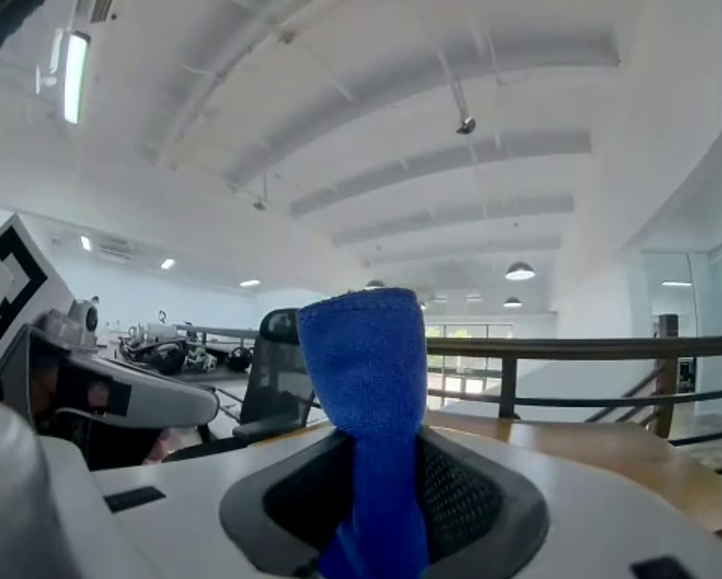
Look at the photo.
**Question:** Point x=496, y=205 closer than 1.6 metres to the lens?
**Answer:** no

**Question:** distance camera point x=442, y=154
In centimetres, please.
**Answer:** 314.1

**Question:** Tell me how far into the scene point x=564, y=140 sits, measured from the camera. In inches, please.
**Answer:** 86.3

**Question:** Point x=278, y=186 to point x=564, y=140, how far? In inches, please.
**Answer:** 179.7

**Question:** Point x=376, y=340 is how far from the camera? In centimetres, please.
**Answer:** 9.3

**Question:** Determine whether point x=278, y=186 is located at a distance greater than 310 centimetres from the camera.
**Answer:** yes

